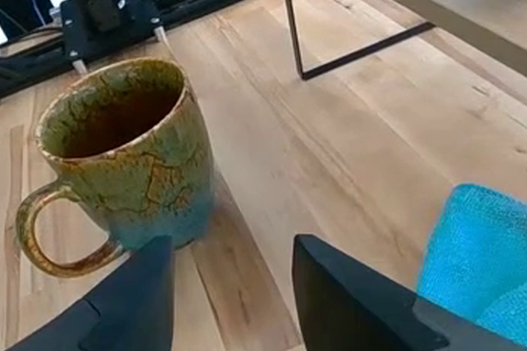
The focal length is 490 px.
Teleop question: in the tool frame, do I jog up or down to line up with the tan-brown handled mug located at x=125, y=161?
Down.

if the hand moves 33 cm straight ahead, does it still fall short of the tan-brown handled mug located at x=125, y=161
No.

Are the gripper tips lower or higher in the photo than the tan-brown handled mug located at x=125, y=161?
Lower.

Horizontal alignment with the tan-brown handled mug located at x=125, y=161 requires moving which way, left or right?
left

